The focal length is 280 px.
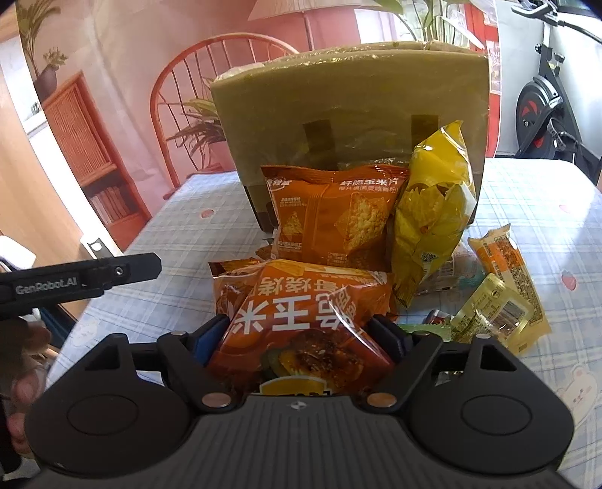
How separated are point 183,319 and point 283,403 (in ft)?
0.987

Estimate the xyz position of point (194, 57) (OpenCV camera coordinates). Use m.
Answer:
(-0.226, -0.423, 0.486)

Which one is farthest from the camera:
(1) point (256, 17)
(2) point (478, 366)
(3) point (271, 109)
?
(1) point (256, 17)

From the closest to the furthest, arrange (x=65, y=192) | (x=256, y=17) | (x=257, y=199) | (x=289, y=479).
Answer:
(x=289, y=479) < (x=257, y=199) < (x=256, y=17) < (x=65, y=192)

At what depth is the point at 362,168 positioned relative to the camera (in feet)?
0.766

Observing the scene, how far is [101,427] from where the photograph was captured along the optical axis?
0.126 feet

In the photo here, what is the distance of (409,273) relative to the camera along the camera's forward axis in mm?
219

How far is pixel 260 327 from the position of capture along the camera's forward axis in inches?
4.17

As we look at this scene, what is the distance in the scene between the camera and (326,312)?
108 mm

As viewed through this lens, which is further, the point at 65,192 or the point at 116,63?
the point at 65,192

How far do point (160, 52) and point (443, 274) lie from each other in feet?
2.248

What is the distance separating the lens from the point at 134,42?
1.419 feet

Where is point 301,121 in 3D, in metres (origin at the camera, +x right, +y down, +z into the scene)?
(0.004, -0.134, 0.274)

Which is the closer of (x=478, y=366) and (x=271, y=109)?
(x=478, y=366)

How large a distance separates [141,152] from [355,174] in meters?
0.633

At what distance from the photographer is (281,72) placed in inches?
9.40

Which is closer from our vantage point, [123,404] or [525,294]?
[123,404]

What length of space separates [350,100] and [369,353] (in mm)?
241

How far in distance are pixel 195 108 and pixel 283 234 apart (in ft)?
1.688

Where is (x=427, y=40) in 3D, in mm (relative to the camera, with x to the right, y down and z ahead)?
(298, -477, 456)

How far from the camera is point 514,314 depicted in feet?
0.614

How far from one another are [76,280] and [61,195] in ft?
3.775

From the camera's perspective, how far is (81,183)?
0.649 meters
